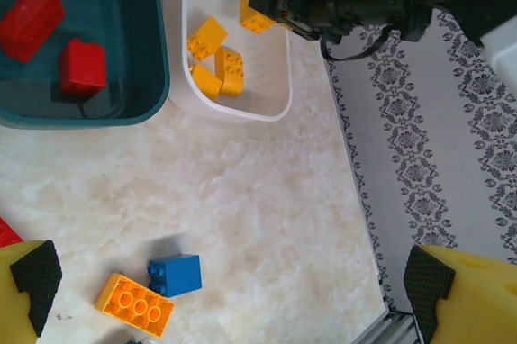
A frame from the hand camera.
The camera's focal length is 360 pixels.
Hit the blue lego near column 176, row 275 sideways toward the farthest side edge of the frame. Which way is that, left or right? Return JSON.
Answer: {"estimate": "right"}
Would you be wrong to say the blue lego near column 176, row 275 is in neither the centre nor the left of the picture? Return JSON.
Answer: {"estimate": "yes"}
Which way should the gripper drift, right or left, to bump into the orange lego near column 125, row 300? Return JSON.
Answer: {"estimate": "left"}
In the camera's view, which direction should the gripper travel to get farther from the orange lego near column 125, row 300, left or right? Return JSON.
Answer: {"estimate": "right"}
